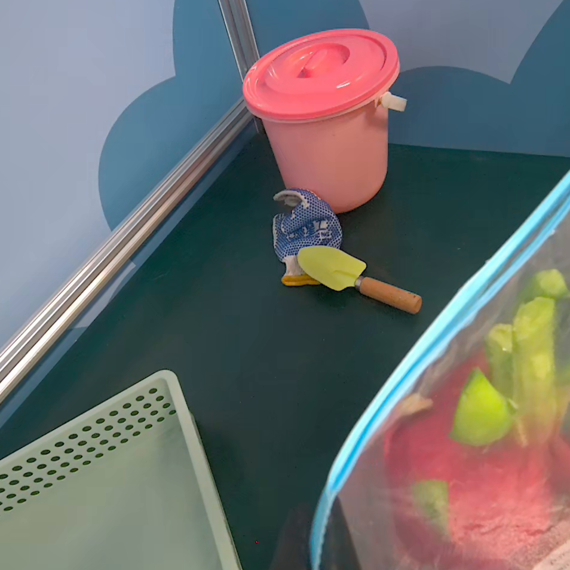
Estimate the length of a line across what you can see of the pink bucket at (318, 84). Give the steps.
Actual size ≈ 16.9 cm
Opposite edges: (272, 148), (390, 93)
Size in the image = √((390 - 272)² + (148 - 93)²) = 130 px
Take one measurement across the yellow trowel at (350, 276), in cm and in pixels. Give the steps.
Actual size ≈ 17.5 cm
Opposite edges: (299, 251), (419, 310)
Size in the image = √((419 - 299)² + (310 - 251)²) = 134 px
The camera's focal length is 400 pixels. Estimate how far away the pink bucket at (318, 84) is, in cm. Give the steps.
Distance from the camera = focal length × actual size / size in the image = 400 × 16.9 / 130 = 52.0 cm
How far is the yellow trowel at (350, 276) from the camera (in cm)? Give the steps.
Distance from the camera = focal length × actual size / size in the image = 400 × 17.5 / 134 = 52.2 cm
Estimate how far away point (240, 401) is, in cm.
46.1
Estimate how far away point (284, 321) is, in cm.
52.0
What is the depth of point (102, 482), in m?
0.429
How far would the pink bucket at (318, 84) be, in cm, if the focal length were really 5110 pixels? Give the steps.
Distance from the camera = focal length × actual size / size in the image = 5110 × 16.9 / 130 = 664.3 cm
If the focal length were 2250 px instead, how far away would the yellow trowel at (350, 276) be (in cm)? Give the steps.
Distance from the camera = focal length × actual size / size in the image = 2250 × 17.5 / 134 = 293.8 cm
